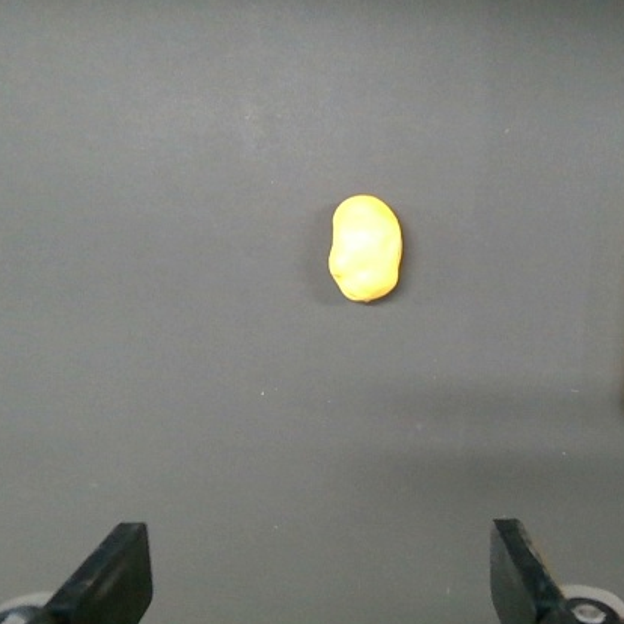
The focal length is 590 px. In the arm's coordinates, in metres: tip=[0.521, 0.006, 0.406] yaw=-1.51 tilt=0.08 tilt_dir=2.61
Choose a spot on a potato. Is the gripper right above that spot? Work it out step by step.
Potato: at (365, 249)
Spot straight below the gripper: (366, 336)
Gap right in the image ~ 0.002 m
Gap up in the image ~ 0.085 m
Image right, in the arm's axes = (cos(yaw), sin(yaw)) = (cos(-1.51), sin(-1.51)) = (0.061, -0.998)
Image up, in the arm's axes = (-sin(yaw), cos(yaw)) = (0.998, 0.061)
Move = gap right * image right + gap up * image up = 0.002 * (0.061, -0.998) + 0.085 * (0.998, 0.061) = (0.085, 0.003) m
Target = tip + move = (0.521, 0.006) + (0.085, 0.003) = (0.606, 0.009) m
Distance to move = sqrt(0.085**2 + 0.003**2) = 0.085 m
Lined up (within 0.02 m)? 0.085 >= 0.02, so no
